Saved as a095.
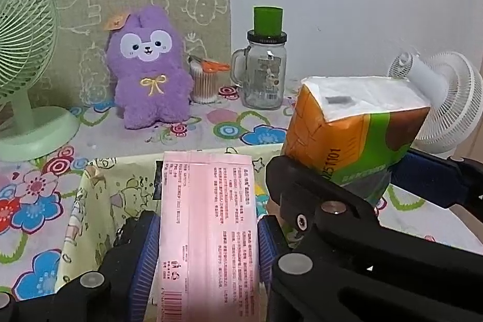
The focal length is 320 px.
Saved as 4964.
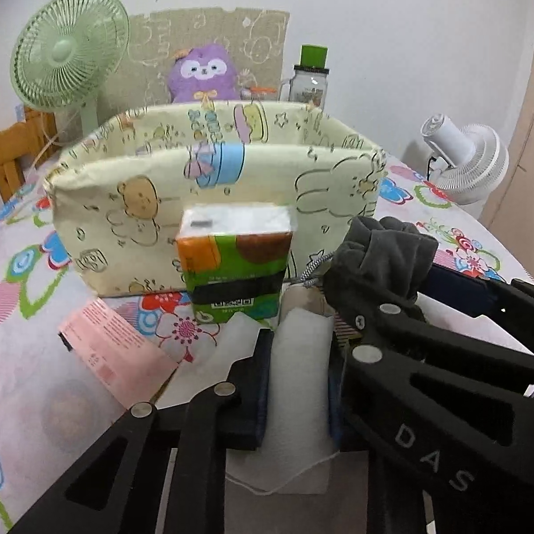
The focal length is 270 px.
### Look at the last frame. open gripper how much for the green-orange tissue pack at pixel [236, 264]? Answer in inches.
2.0

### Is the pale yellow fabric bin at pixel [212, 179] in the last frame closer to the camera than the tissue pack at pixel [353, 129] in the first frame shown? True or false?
false

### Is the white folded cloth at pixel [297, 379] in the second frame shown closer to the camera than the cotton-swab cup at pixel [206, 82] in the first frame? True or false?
true

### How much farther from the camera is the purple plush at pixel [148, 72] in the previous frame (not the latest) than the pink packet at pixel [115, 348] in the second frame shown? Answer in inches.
15.3

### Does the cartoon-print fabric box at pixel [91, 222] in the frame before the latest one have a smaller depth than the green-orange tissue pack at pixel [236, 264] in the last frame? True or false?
false

